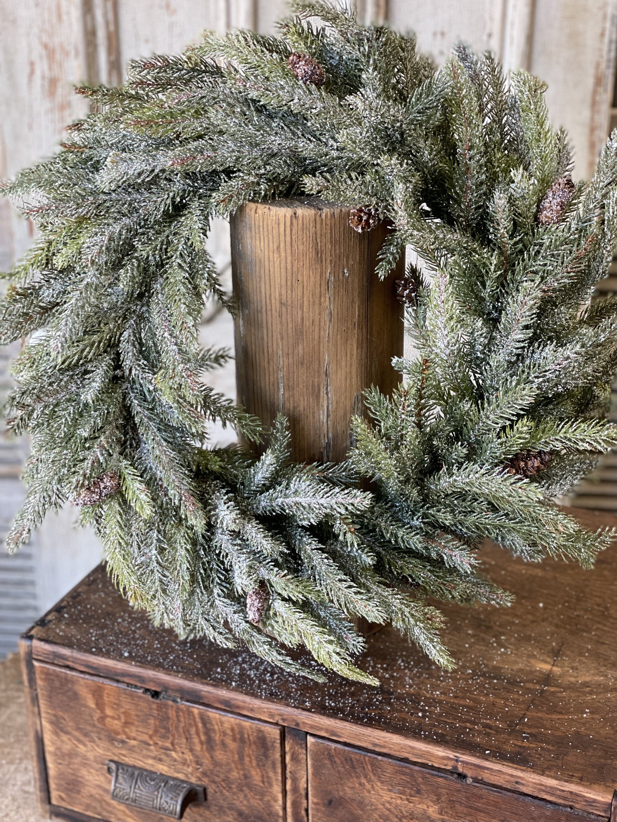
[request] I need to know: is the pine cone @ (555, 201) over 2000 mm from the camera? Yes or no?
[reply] no
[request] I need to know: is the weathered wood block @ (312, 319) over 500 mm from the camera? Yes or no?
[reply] yes
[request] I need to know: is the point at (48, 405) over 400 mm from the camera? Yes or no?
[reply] yes
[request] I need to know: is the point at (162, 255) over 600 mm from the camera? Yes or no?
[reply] yes
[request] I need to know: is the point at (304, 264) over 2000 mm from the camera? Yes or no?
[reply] no
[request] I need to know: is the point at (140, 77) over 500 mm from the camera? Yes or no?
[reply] yes
